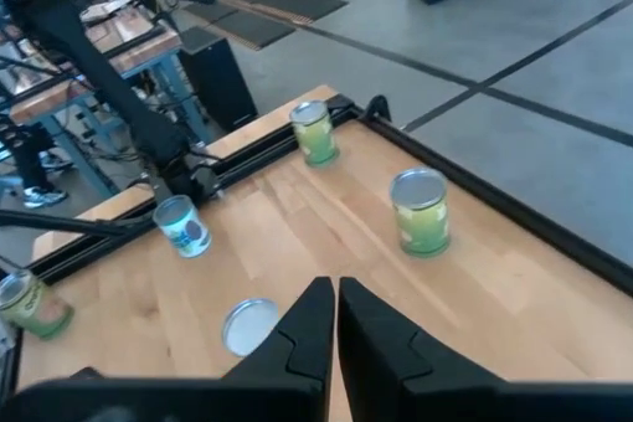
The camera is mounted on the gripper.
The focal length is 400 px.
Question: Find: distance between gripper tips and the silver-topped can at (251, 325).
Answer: Roughly 32.9 cm

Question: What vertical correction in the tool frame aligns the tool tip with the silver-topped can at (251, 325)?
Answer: 19.5 cm down

